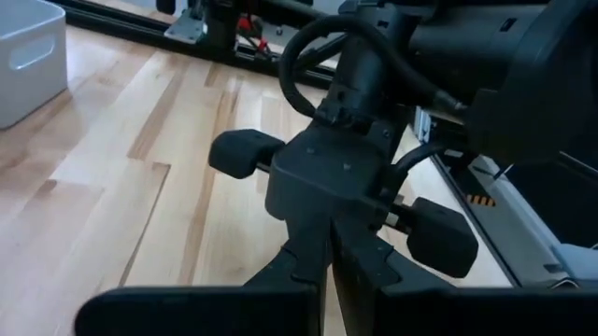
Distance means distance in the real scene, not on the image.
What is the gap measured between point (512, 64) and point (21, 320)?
28.0 centimetres

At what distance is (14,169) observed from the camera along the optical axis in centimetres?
24.5

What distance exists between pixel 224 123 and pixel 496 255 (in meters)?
0.359

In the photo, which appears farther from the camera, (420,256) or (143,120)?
(143,120)

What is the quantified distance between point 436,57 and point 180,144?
27.2 cm

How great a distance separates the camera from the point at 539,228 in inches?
78.01

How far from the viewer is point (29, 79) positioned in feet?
0.915

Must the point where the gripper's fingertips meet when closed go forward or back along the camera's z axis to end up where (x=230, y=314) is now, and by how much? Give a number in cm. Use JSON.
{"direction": "back", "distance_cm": 7.4}

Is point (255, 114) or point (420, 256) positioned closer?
point (420, 256)

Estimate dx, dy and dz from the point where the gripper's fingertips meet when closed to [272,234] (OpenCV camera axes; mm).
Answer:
(-37, 39, 165)

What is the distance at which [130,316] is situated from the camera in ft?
0.117

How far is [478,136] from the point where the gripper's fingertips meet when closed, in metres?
0.072

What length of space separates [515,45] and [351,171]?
85mm

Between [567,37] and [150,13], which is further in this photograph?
[150,13]

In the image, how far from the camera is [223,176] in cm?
31.1

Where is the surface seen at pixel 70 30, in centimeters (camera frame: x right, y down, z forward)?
(-34.3, -20.9, 44.4)

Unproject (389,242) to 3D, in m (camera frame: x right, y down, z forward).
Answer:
(0.090, 0.073, 0.310)

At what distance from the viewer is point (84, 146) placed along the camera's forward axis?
0.941 ft

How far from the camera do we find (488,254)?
1.114ft

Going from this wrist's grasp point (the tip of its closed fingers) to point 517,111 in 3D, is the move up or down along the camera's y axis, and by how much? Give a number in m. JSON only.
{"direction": "up", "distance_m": 0.042}

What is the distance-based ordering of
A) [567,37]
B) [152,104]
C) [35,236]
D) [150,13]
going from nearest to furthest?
[567,37], [35,236], [152,104], [150,13]

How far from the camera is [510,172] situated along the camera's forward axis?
2431 mm

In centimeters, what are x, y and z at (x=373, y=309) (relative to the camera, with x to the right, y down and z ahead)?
(1.5, 2.8, 6.2)

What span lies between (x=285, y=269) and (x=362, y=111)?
0.130 m

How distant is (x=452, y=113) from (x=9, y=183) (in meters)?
0.314

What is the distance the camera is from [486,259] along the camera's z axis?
33.2cm

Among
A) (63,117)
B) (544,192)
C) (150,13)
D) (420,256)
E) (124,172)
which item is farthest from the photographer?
(544,192)
